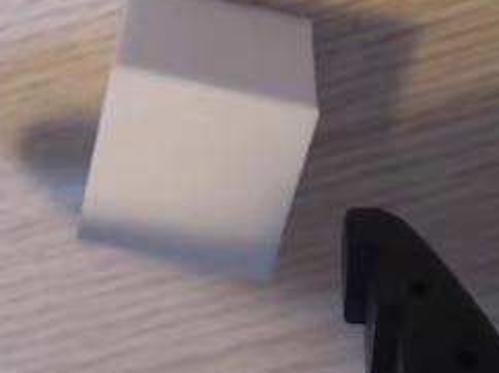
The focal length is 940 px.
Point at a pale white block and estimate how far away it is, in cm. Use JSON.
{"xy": [201, 143], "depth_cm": 11.2}
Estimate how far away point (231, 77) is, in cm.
11.4
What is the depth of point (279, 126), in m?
0.11
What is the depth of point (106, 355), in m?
0.16
